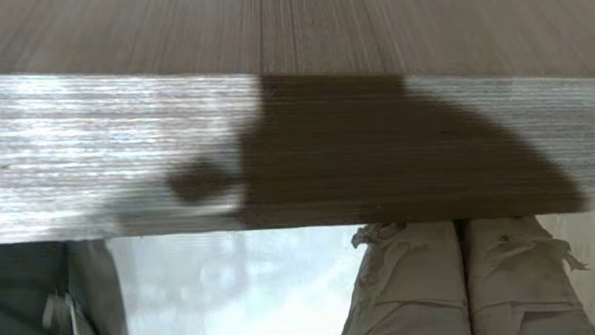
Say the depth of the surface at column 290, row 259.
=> Around 0.890m
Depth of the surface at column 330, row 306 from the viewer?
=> Around 0.949m
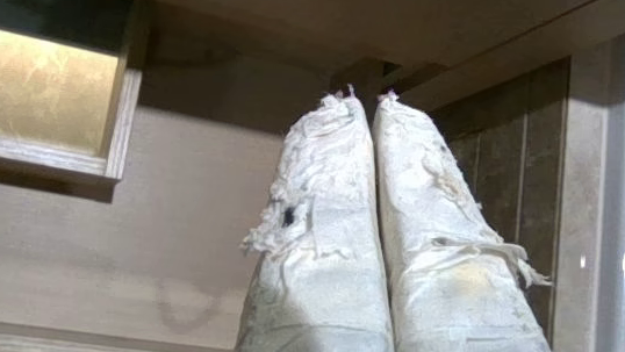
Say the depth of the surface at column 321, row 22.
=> Around 0.691m
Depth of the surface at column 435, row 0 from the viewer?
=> Around 0.612m
